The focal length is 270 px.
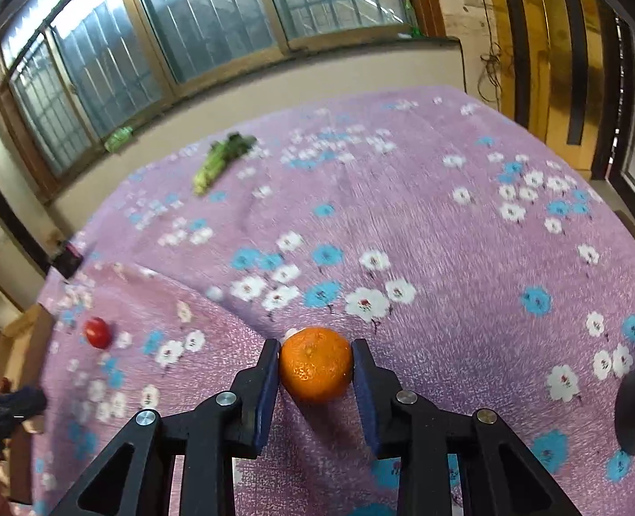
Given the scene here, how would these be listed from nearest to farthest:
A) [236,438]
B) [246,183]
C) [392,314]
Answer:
[236,438] < [392,314] < [246,183]

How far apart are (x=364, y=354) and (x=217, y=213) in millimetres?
254

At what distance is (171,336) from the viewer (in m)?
0.187

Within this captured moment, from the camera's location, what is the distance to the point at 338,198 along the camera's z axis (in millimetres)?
255

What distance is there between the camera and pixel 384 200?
0.769 feet

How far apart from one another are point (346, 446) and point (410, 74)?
1311 mm

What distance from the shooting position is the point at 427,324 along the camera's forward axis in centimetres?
14.5

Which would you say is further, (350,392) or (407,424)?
(350,392)

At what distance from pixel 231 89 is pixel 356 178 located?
3.628 feet

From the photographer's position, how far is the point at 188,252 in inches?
10.30

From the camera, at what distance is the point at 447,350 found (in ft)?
0.429

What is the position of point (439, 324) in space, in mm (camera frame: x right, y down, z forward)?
(70, 37, 143)

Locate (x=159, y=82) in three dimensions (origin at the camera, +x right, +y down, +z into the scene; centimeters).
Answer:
(-81.8, -93.9, 104.3)

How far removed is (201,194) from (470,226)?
332 millimetres

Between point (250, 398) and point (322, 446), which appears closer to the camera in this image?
point (250, 398)

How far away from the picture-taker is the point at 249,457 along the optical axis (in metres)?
0.062

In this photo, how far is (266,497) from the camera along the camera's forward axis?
3.69 inches

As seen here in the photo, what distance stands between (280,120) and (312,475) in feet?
1.862

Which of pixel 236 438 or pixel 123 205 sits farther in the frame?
pixel 123 205

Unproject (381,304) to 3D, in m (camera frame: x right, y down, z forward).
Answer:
(0.039, 0.028, 0.163)

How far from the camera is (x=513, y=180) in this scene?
0.210m

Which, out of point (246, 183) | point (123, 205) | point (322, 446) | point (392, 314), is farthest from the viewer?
point (123, 205)

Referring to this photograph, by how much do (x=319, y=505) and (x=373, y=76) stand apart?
4.279ft
